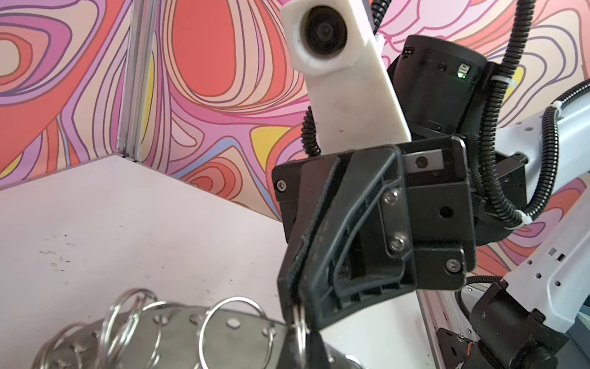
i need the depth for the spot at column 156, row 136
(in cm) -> about 75.5 centimetres
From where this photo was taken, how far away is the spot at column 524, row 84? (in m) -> about 0.554 metres
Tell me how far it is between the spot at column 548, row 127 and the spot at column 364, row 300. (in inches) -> about 9.3 inches
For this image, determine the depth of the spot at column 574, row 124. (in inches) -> about 9.6 inches
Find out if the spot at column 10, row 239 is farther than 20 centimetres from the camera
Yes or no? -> yes
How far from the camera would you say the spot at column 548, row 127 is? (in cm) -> about 24.3 centimetres
